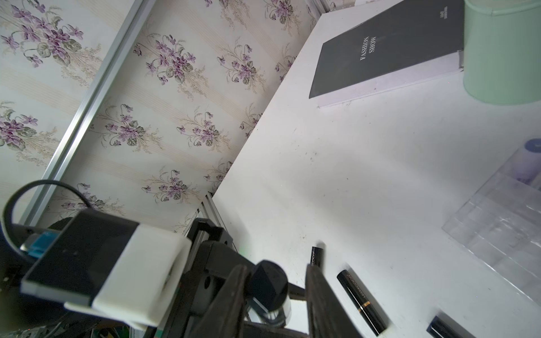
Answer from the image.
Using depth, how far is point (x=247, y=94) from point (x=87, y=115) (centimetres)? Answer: 43 centimetres.
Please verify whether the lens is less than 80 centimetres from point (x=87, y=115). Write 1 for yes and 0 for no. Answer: 1
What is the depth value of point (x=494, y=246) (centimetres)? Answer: 22 centimetres.
